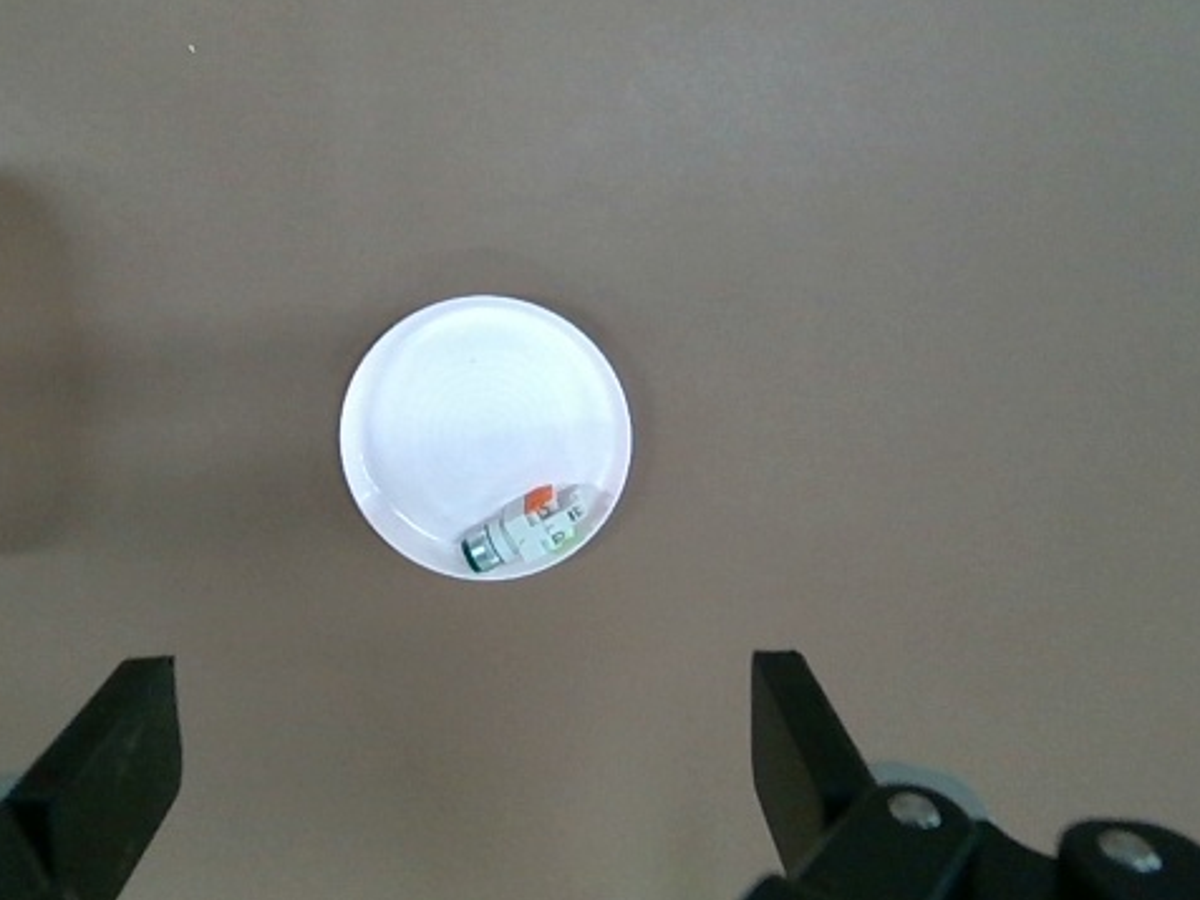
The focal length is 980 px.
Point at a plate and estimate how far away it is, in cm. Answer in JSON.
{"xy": [482, 402], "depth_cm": 63.0}
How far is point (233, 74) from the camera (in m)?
0.611
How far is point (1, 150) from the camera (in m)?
0.620
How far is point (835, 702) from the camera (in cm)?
65.4
